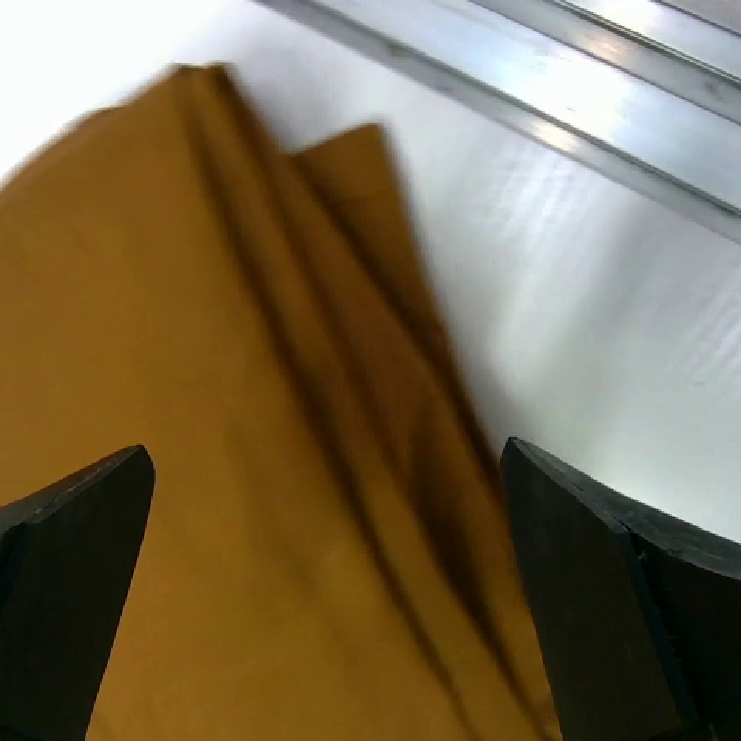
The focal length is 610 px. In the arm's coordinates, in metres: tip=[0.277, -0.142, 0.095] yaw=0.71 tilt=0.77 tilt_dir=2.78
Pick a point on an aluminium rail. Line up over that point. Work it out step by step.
Aluminium rail: at (593, 94)
Spot straight below the gripper: (403, 400)
Gap right in the image ≈ 0.051 m
Gap up in the image ≈ 0.091 m
Image right, in the arm's axes = (cos(yaw), sin(yaw)) = (cos(0.71), sin(0.71)) = (0.758, 0.652)
Image up, in the arm's axes = (-sin(yaw), cos(yaw)) = (-0.652, 0.758)
Move = gap right × image right + gap up × image up = 0.051 × (0.758, 0.652) + 0.091 × (-0.652, 0.758) = (-0.021, 0.102) m
Goal = tip + move = (0.277, -0.142) + (-0.021, 0.102) = (0.256, -0.040) m
Length of the move = √((-0.021)² + 0.102²) = 0.104 m
Already lined up (within 0.02 m)? 0.104 ≥ 0.02, so no
